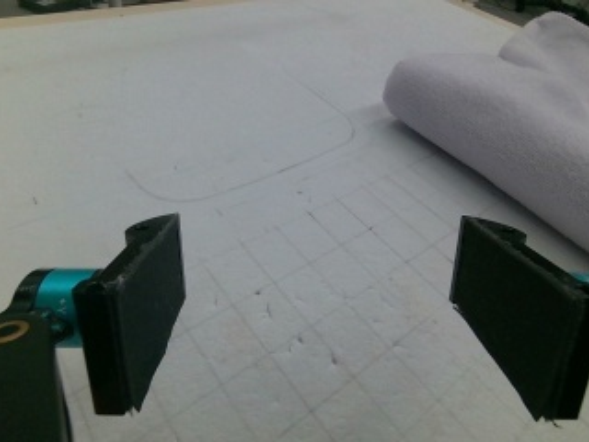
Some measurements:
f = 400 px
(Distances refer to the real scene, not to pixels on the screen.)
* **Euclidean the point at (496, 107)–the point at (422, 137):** 53 mm
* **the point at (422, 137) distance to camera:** 266 mm
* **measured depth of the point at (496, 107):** 220 mm
